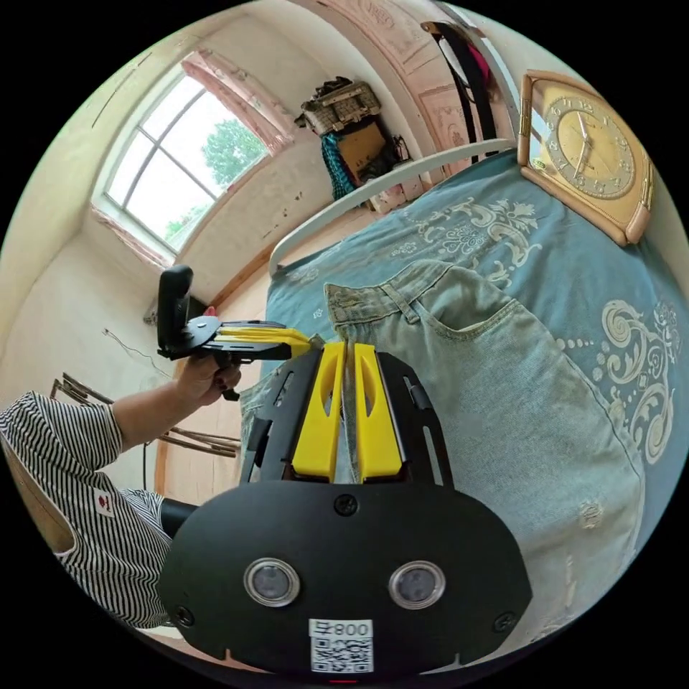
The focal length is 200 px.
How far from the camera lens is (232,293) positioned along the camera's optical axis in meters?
2.881

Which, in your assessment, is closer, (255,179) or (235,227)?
(255,179)

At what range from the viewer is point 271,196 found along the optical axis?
192.2 cm

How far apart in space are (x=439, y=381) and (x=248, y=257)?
3.152m

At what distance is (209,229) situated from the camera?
2042 mm

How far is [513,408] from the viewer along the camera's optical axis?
0.161m

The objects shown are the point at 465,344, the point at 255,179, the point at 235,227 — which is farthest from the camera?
the point at 235,227

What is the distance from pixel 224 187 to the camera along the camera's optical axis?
1958 mm

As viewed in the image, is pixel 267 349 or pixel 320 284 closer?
pixel 267 349

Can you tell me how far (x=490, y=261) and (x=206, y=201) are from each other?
139.51 inches

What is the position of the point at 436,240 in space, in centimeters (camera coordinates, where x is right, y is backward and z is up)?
(17.7, -33.7, 21.9)

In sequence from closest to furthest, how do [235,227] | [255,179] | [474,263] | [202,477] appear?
[474,263] → [202,477] → [255,179] → [235,227]

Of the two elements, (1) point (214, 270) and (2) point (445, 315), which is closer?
(2) point (445, 315)

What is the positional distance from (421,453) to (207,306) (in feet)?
13.261

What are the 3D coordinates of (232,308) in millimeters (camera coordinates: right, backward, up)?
(-1622, -2544, 614)

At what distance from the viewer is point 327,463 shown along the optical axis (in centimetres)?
6.0

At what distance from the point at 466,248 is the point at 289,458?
1.300 ft

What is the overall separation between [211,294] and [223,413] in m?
2.413

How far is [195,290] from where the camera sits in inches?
107.76

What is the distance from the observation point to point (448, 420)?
0.628ft

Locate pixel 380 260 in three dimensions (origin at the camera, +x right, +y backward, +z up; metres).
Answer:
(0.069, -0.392, 0.191)

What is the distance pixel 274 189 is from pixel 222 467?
2.920m

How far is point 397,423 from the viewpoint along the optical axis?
2.87 inches
